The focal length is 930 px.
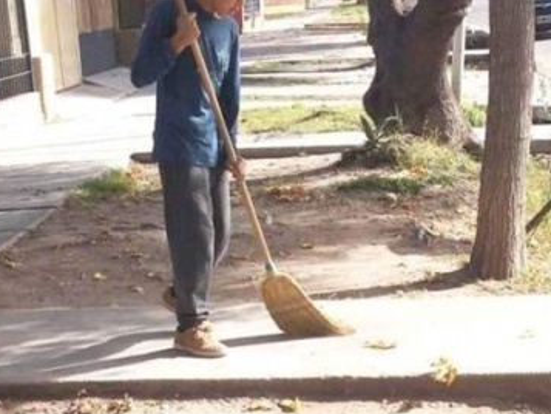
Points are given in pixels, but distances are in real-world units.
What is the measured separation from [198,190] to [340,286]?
1.67 m

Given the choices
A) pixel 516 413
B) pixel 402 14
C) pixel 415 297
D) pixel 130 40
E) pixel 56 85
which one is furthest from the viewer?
pixel 130 40

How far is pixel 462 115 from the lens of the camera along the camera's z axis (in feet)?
29.3

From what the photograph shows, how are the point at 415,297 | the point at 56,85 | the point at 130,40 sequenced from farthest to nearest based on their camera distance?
the point at 130,40 → the point at 56,85 → the point at 415,297

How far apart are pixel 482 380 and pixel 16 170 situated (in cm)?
597

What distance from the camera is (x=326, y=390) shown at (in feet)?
12.4

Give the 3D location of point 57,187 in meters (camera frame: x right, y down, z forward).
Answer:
(-1.85, -0.17, 7.74)

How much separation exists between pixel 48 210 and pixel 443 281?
3.19m

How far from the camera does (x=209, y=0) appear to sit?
12.7 feet

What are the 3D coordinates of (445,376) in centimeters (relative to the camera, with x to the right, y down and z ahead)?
(67, 67, 374)

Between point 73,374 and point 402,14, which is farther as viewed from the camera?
point 402,14

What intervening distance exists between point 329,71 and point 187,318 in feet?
46.4

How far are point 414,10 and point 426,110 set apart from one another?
88 centimetres

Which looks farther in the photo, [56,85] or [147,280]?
[56,85]

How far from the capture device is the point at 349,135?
985cm

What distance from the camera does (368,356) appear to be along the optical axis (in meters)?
3.97

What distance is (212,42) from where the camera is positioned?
391cm

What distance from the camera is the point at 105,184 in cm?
778

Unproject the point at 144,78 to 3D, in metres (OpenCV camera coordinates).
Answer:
(-0.53, -0.52, 3.75)

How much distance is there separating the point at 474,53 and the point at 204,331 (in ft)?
50.7

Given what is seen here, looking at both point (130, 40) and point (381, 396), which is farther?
point (130, 40)

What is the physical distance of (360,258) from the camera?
586cm

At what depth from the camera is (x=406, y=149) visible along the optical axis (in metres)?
8.09
